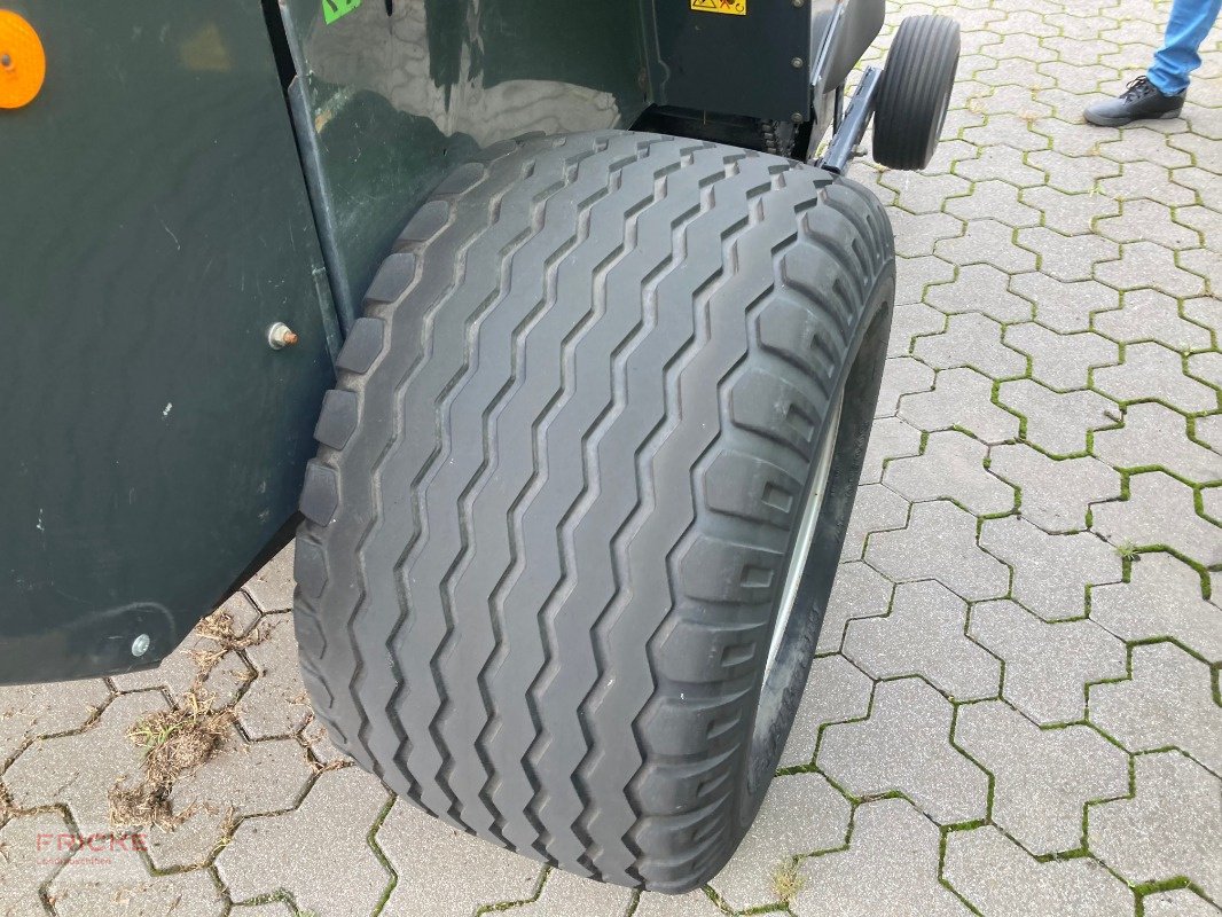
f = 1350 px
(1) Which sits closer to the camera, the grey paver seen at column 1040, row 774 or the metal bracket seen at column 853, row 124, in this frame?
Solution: grey paver
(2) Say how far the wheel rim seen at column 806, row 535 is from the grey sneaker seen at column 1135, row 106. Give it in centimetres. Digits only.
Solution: 185
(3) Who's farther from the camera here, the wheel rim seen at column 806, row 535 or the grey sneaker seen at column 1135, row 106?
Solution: grey sneaker
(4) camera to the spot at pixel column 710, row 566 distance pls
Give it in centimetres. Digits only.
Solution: 120
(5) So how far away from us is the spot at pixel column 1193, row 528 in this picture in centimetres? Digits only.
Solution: 204
